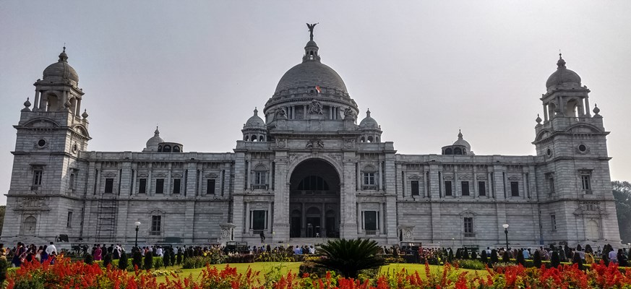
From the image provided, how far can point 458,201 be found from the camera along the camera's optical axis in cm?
5725

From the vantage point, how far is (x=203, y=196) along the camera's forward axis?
2215 inches

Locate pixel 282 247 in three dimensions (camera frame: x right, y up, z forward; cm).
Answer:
(-248, -768, 3862)

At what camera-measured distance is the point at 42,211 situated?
4956 centimetres

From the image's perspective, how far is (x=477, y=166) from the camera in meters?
58.4

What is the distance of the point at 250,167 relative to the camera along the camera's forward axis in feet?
171

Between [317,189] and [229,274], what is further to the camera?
[317,189]

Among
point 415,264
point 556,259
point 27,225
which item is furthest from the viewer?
point 27,225

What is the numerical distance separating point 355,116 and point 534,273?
183ft

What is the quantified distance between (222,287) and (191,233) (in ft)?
137

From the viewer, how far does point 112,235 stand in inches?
2138

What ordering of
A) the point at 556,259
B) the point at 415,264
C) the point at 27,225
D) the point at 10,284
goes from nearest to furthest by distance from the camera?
the point at 10,284
the point at 556,259
the point at 415,264
the point at 27,225

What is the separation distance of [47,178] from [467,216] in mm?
43666

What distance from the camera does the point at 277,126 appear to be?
2041 inches

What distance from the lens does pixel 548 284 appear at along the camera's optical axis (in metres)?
16.0

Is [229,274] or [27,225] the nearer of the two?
[229,274]

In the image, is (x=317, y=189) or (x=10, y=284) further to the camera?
(x=317, y=189)

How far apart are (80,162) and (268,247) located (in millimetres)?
27749

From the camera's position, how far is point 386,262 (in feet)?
72.8

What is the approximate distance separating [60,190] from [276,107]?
29902 millimetres

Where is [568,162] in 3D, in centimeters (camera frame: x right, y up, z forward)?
(2574, -188, 5272)

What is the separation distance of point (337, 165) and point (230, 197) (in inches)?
496

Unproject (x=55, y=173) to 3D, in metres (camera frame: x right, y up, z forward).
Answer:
(-25.44, -2.86, 50.66)
